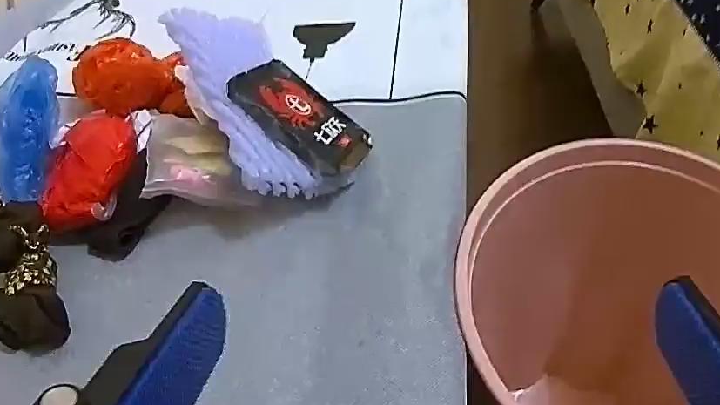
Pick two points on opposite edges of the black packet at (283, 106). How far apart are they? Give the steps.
Actual size ≈ 8.8 cm
Edge pixels: (242, 72), (356, 166)
Size in pixels = √((356 - 242)² + (166 - 72)²) = 148 px
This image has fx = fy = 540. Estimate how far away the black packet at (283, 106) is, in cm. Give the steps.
Distance = focal length · actual size / size in pixels = 540 · 8.8 / 148 = 32.1 cm
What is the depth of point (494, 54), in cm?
122.6
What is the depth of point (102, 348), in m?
0.207
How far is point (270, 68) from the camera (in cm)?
32.3
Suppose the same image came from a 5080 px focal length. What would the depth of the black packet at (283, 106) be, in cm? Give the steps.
Distance = focal length · actual size / size in pixels = 5080 · 8.8 / 148 = 302.1 cm
